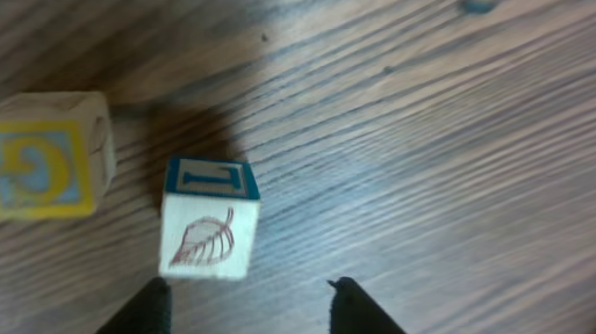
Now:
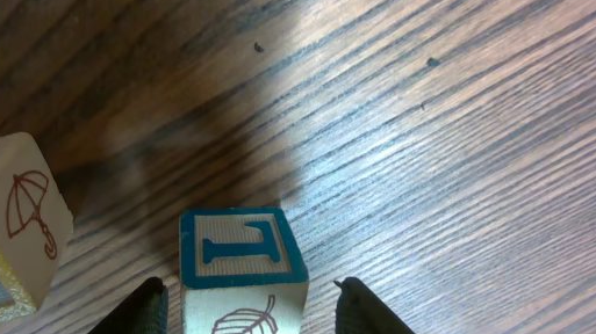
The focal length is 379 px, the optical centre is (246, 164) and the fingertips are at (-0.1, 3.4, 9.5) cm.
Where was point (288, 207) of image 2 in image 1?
[270, 168]
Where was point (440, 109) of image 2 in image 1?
[392, 107]
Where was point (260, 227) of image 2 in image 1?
[229, 170]
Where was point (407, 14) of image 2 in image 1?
[371, 30]
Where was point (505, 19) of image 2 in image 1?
[441, 46]
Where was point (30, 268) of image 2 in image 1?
[92, 183]
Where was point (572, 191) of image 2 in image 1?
[493, 195]
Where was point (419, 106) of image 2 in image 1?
[377, 101]
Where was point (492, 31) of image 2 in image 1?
[432, 54]
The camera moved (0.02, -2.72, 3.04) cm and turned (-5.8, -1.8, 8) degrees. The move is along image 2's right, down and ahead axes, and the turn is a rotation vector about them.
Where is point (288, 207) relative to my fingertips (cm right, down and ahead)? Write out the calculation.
Same point in image 1: (270, 168)
Lens distortion: small
With the camera's turn undone = (270, 168) rotated by (5.8, 1.8, -8) degrees = (280, 125)
Disparity in y = 125 - 207 = -82 px
Pixels from centre = 125 - 164 = -39 px
Depth = (focal length * move down - pixels from centre * move ahead) / disparity = (379 * (-2.72) - (-39) * 3.04) / (-82) = (-1030.88 - (-118.56)) / (-82) = -912.32 / (-82) = 11.1 cm
Right of the camera = (x - centre x) * depth / focal length = (288 - 246) * 11.1 / 379 = 1.2 cm
Down from the camera = (y - centre y) * depth / focal length = (207 - 164) * 11.1 / 379 = 1.3 cm
Offset = (right, down, depth) - fingertips = (1.2, 1.3, 11.1) - (-0.1, 3.4, 9.5) = (1.3, -2.1, 1.6) cm
Between the fingers? no
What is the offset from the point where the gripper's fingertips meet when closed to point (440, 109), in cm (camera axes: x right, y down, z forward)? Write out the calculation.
Same point in image 1: (392, 107)
Lens distortion: small
With the camera's turn undone = (392, 107) rotated by (5.8, 1.8, -8) degrees = (397, 45)
Disparity in y = 45 - 109 = -64 px
Pixels from centre = 45 - 164 = -119 px
Depth = (focal length * move down - pixels from centre * move ahead) / disparity = (379 * (-2.72) - (-119) * 3.04) / (-64) = (-1030.88 - (-361.76)) / (-64) = -669.12 / (-64) = 10.5 cm
Right of the camera = (x - centre x) * depth / focal length = (440 - 246) * 10.5 / 379 = 5.4 cm
Down from the camera = (y - centre y) * depth / focal length = (109 - 164) * 10.5 / 379 = -1.5 cm
Offset = (right, down, depth) - fingertips = (5.4, -1.5, 10.5) - (-0.1, 3.4, 9.5) = (5.5, -4.9, 1.0) cm
Between the fingers? no
